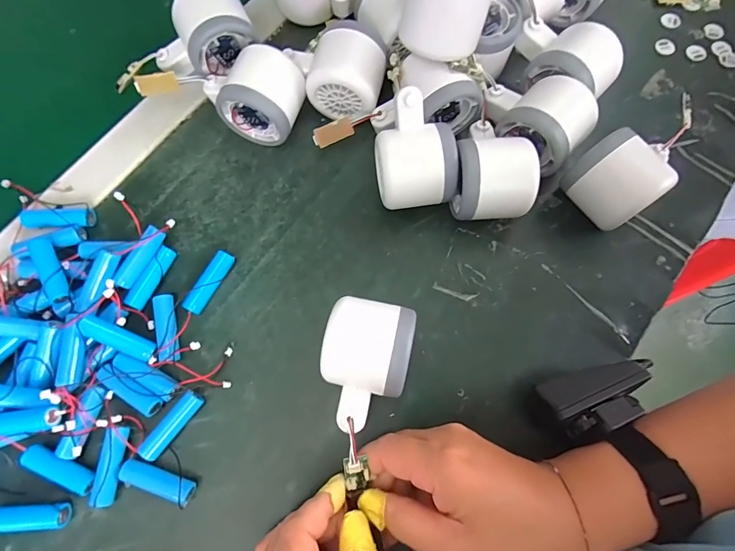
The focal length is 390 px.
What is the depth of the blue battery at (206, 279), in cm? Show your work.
Edge pixels: (229, 253), (189, 312)
Real size ≈ 5.5 cm
Size in the image = √((229 − 189)² + (312 − 253)²) = 71 px
Depth = focal length × real size / size in the image = 390 × 5.5 / 71 = 30.2 cm
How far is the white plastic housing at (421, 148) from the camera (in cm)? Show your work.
Edge pixels: (413, 85), (413, 207)
Real size ≈ 9.2 cm
Size in the image = 207 − 85 = 122 px
Depth = focal length × real size / size in the image = 390 × 9.2 / 122 = 29.4 cm
